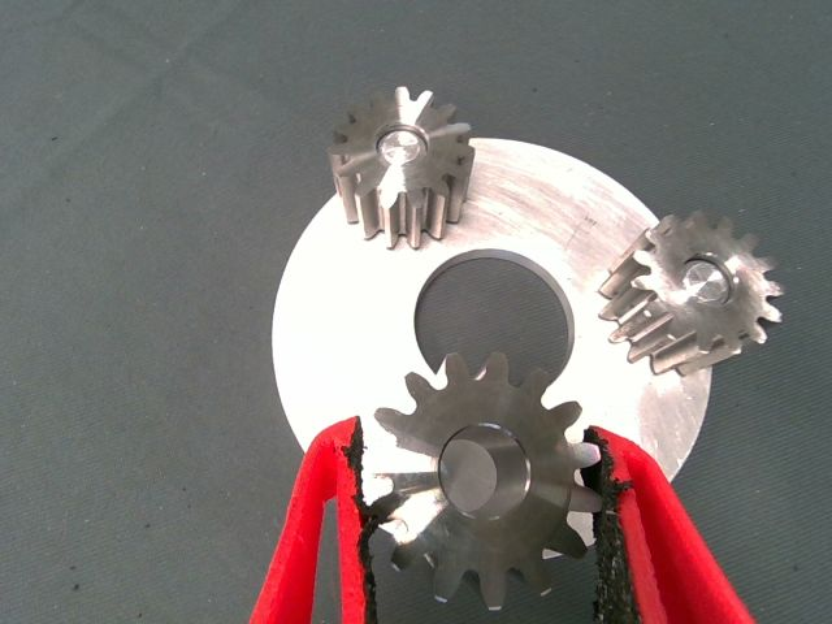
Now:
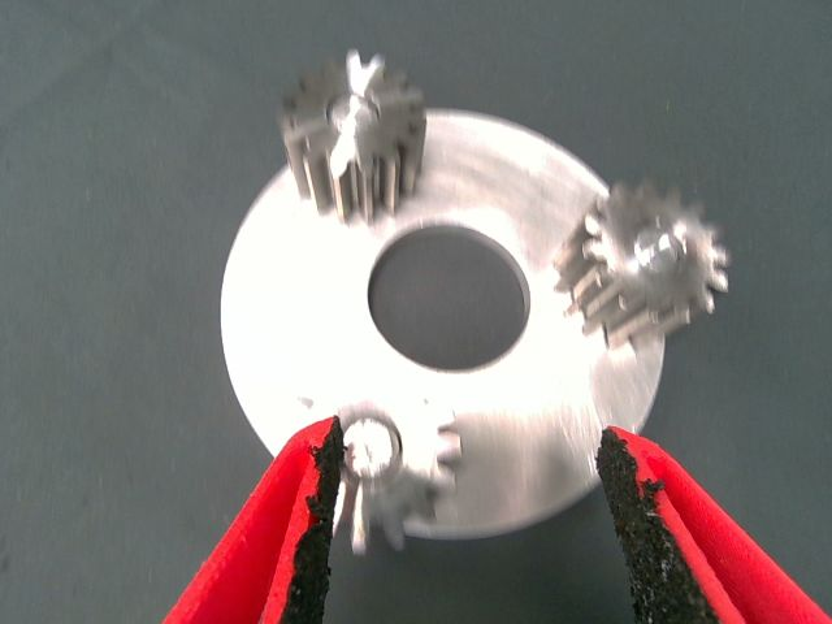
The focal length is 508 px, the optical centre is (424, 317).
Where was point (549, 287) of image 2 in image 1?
[594, 315]
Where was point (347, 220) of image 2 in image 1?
[394, 247]
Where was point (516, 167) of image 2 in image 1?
[560, 192]
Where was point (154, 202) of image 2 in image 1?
[205, 231]
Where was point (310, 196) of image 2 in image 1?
[358, 224]
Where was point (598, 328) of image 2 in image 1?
[644, 357]
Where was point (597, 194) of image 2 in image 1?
[644, 218]
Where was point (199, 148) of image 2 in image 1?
[247, 178]
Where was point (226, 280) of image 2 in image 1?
[277, 309]
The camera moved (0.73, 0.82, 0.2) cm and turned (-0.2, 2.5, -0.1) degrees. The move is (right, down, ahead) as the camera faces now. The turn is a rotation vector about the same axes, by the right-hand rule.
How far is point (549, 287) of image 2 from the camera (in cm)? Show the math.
Same point in image 1: (594, 315)
Lens distortion: small
Corrected for the turn = (594, 315) rotated by (0.2, -2.5, 0.1) degrees = (570, 314)
Shift in y = 314 - 287 = 27 px
Pixels from centre = 314 - 317 = -3 px
Depth = (focal length · move down - pixels from centre · move ahead) / shift = (508 · 0.82 - (-3) · 0.2) / 27 = (416.56 - (-0.6)) / 27 = 417.16 / 27 = 15.5 cm
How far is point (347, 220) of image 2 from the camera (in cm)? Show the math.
Same point in image 1: (394, 247)
Lens distortion: small
Corrected for the turn = (394, 247) rotated by (0.2, -2.5, 0.1) degrees = (372, 245)
Shift in x = 372 - 347 = 25 px
Pixels from centre = 372 - 424 = -52 px
Depth = (focal length · move right - pixels from centre · move ahead) / shift = (508 · 0.73 - (-52) · 0.2) / 25 = (370.84 - (-10.4)) / 25 = 381.24 / 25 = 15.2 cm
